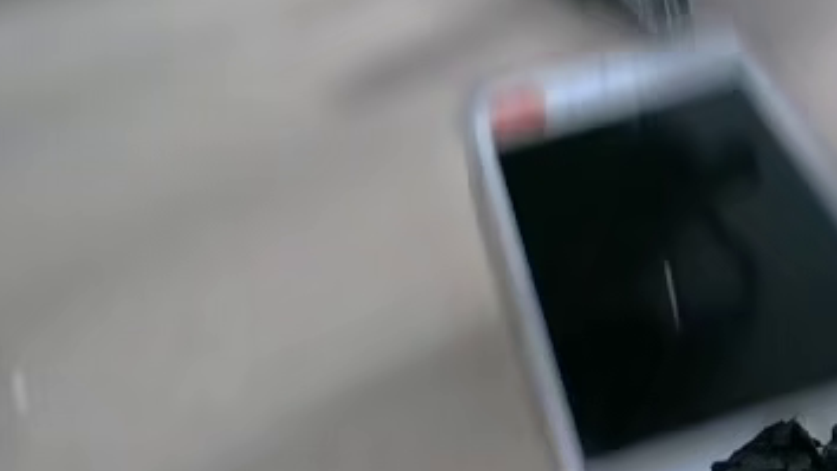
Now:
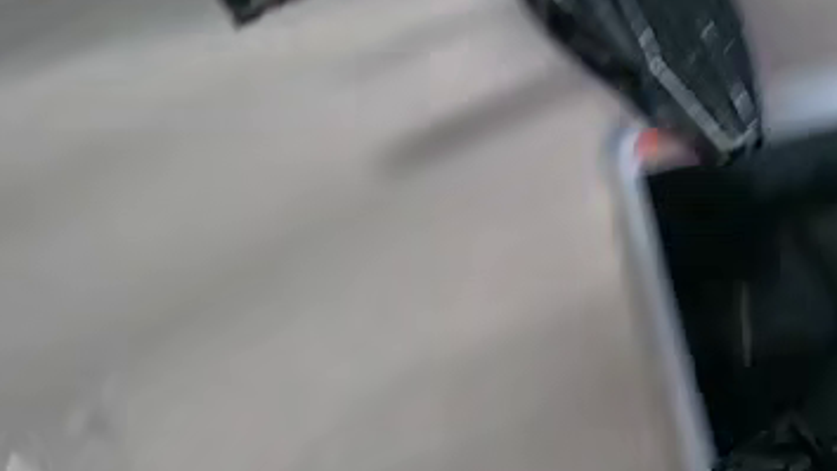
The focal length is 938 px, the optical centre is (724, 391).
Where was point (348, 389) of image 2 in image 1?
[263, 378]
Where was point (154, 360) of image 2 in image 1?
[71, 358]
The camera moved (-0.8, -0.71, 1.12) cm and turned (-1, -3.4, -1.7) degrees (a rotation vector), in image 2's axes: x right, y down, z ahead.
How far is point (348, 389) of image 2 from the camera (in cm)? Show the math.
In image 1: (263, 378)
Lens distortion: small
Corrected for the turn = (263, 378) rotated by (1, 3.4, 1.7) degrees = (331, 350)
Parallax in y = 350 − 389 = -39 px
Pixels from centre = 350 − 391 = -41 px
Depth = (focal length × move down − pixels from centre × move ahead) / parallax = (938 × (-0.71) − (-41) × 1.12) / (-39) = (-665.98 − (-45.92)) / (-39) = -620.06 / (-39) = 15.9 cm
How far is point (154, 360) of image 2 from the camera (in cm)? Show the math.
In image 1: (71, 358)
Lens distortion: too large to triangulate
Estimated depth ≈ 16.2 cm
